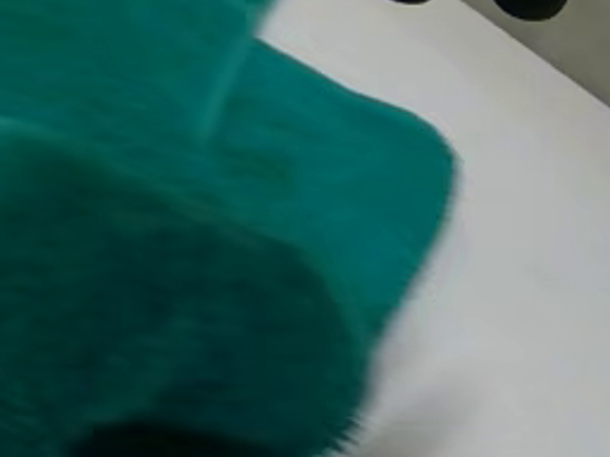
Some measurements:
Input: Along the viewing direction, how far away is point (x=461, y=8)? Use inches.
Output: About 29.0 inches
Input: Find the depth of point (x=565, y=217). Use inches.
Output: About 18.5 inches
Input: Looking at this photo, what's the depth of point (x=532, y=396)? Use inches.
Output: About 12.5 inches
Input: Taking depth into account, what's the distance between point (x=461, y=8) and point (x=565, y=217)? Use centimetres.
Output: About 31.1 centimetres
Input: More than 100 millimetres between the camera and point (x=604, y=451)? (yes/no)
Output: Yes
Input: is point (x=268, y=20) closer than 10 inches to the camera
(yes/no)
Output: No
